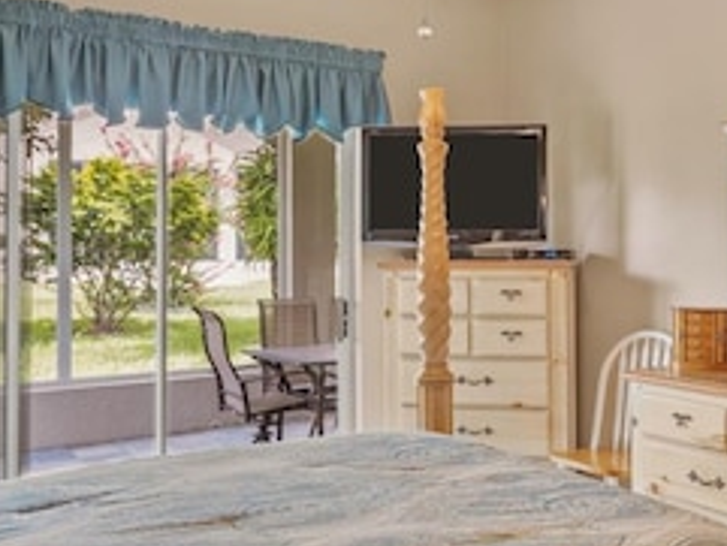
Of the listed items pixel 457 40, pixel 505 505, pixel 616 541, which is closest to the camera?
pixel 616 541

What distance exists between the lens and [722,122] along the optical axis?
11.6 feet

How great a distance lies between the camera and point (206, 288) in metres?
4.23

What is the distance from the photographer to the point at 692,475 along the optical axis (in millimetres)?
3038

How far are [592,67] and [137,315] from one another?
2.31 metres

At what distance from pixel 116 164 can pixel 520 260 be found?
1.76m

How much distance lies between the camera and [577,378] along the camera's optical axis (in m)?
4.36

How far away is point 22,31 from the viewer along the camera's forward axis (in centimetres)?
370

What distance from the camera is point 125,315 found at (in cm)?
405

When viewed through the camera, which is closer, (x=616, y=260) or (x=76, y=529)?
(x=76, y=529)

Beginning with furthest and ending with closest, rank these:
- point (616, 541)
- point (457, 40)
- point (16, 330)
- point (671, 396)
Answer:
point (457, 40) → point (16, 330) → point (671, 396) → point (616, 541)

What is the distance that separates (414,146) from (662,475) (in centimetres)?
188

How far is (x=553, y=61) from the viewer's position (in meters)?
4.45

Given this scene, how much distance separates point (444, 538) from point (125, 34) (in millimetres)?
2933

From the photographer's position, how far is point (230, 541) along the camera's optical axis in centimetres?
166

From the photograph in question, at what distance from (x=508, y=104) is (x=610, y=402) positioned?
167 centimetres

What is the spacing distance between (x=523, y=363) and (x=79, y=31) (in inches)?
89.2

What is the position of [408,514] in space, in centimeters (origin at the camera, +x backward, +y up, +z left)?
(-172, -45, -9)

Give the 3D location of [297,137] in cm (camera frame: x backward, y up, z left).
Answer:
(-434, 63, 28)

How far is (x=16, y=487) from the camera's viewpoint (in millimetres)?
2203

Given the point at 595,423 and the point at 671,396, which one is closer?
the point at 671,396

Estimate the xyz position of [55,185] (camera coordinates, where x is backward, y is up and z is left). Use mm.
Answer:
(-3926, 352, 1187)

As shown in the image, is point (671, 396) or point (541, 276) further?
point (541, 276)
